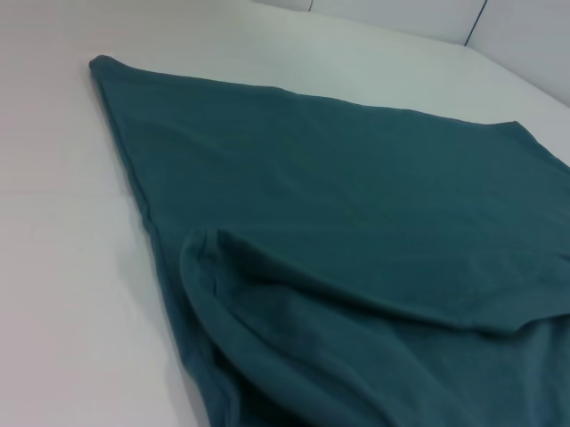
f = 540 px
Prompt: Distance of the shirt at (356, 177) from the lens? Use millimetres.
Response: 456 millimeters.

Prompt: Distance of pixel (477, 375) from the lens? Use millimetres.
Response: 295 millimeters.

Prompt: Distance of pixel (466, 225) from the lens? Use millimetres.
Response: 442 millimeters.

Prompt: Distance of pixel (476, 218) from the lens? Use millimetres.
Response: 459 millimeters.

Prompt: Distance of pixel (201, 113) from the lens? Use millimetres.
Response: 466 millimeters.

